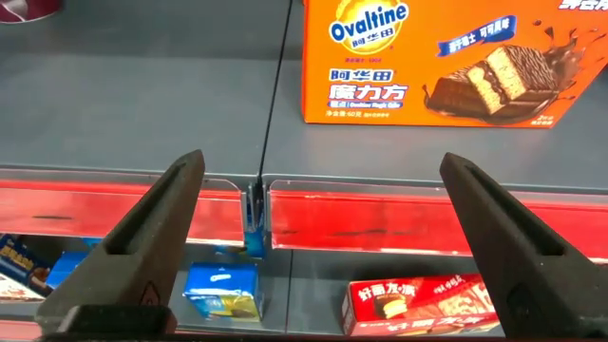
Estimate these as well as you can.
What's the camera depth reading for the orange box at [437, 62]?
0.191 metres.

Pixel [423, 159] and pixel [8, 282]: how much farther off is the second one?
0.259 metres.

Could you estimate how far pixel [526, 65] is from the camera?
0.191 metres.

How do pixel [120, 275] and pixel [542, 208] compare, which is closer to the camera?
Pixel [120, 275].

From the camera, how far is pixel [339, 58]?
0.189 metres.

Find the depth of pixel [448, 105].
0.216 metres.

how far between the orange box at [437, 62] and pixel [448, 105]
0.038 metres.

